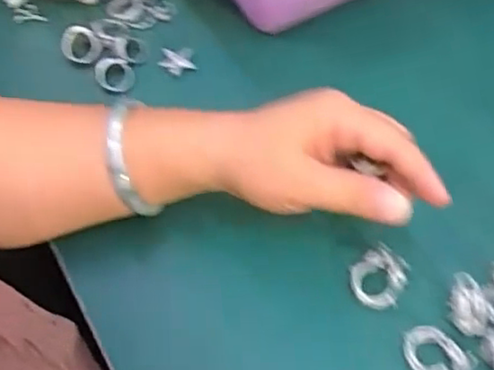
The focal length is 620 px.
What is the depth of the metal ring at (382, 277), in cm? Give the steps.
Edge pixels: (379, 244), (379, 311)
True size ≈ 3.8 cm
Size in the image = 311 - 244 = 67 px
Distance = focal length × true size / size in the image = 620 × 3.8 / 67 = 35.2 cm
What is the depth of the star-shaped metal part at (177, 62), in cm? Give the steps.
Edge pixels: (157, 64), (195, 64)
True size ≈ 2.8 cm
Size in the image = 195 - 157 = 38 px
Distance = focal length × true size / size in the image = 620 × 2.8 / 38 = 45.7 cm
